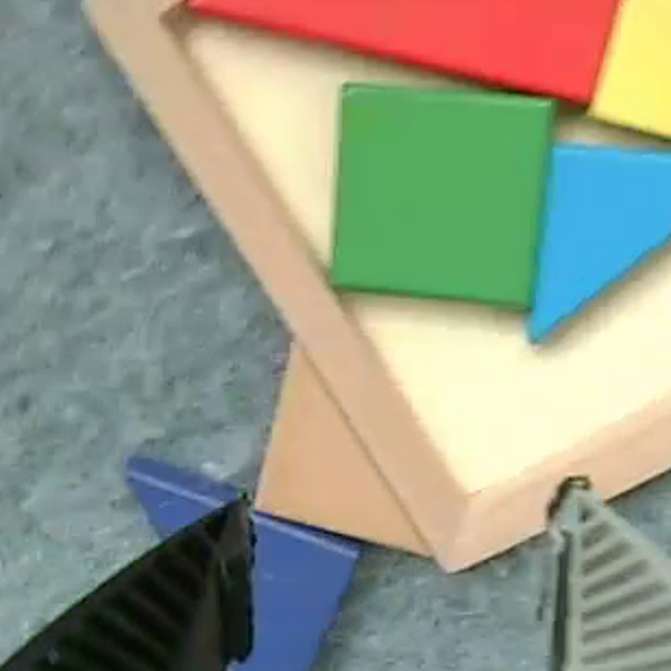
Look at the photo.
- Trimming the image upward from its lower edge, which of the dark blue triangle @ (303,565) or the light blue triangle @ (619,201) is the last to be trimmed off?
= the light blue triangle
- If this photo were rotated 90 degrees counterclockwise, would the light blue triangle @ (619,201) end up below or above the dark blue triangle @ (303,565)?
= above
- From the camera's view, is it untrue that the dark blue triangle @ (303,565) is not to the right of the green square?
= no
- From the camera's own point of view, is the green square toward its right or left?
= right
